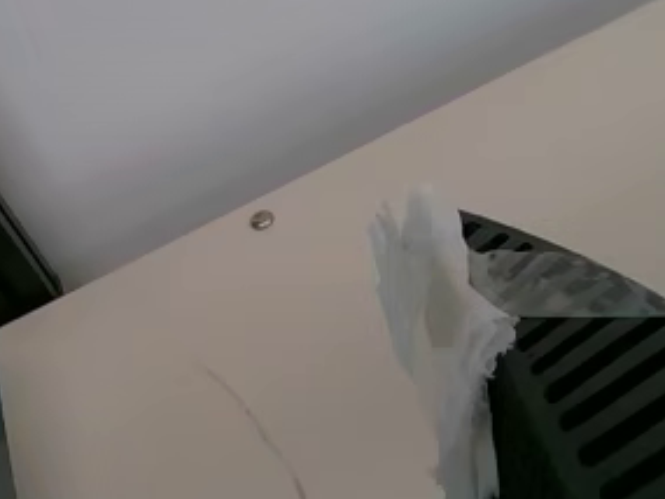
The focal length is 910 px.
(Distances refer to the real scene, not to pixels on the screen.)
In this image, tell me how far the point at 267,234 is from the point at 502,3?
0.688ft

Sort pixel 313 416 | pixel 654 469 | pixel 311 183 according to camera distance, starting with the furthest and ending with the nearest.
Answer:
pixel 311 183
pixel 313 416
pixel 654 469

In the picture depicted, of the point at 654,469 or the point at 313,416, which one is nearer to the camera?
the point at 654,469

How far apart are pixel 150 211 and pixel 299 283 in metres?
0.14

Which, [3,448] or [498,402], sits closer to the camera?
[498,402]

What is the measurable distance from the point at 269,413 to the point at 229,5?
0.23 m

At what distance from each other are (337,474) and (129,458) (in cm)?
10.3

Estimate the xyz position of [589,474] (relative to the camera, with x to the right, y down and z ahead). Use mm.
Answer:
(22, 20, 85)

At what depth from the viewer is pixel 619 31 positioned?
0.55 meters

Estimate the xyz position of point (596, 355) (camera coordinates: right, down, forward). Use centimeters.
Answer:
(2.7, 1.1, 9.7)

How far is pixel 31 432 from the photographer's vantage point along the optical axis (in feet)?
1.49

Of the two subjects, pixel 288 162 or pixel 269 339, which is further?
pixel 288 162

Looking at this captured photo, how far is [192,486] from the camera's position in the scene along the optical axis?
0.41 meters

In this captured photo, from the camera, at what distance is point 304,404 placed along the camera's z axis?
1.397 feet

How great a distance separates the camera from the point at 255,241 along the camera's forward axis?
0.51 meters

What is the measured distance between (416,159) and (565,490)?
17.29 inches

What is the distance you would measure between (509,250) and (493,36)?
1.624 feet

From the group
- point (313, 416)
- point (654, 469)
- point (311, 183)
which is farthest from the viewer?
point (311, 183)

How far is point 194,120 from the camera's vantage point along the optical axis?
54.1cm

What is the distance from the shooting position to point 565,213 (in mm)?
466

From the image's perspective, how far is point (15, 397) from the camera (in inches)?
18.59

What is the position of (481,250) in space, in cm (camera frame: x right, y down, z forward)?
(1.8, 0.0, 11.6)

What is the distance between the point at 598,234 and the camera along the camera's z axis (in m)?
0.45
